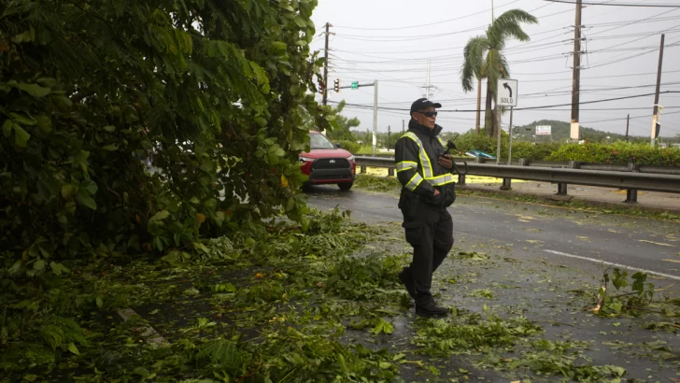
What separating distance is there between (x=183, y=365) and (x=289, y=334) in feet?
2.60

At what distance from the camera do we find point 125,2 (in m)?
3.52

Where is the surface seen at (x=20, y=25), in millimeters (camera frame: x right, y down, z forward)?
(-2110, -1094, 4086)

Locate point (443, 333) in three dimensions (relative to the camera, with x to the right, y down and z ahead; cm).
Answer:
(82, 113, 492)

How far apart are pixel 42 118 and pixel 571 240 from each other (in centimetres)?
772

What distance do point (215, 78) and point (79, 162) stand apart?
7.71 ft

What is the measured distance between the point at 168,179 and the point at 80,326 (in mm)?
3023

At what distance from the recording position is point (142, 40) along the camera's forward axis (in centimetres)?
394

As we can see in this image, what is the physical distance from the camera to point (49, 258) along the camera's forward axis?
24.4 ft

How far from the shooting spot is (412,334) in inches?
197

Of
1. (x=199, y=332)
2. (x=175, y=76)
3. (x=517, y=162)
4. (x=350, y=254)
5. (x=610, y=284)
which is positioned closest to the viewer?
(x=175, y=76)

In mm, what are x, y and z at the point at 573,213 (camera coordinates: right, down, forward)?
(4866, 456, 12883)

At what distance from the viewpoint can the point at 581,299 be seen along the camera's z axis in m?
6.05

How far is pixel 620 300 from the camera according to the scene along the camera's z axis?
19.1 feet

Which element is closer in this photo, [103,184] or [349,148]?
[103,184]

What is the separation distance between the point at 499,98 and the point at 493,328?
13.6 m

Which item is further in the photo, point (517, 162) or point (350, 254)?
point (517, 162)

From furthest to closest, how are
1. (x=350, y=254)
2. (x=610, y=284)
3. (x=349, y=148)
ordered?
(x=349, y=148), (x=350, y=254), (x=610, y=284)

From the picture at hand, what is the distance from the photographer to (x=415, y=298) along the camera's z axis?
5.62m

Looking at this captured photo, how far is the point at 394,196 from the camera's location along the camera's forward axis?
16516 mm

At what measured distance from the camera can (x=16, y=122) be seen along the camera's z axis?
13.1ft

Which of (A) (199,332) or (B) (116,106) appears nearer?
(A) (199,332)

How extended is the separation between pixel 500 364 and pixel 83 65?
139 inches
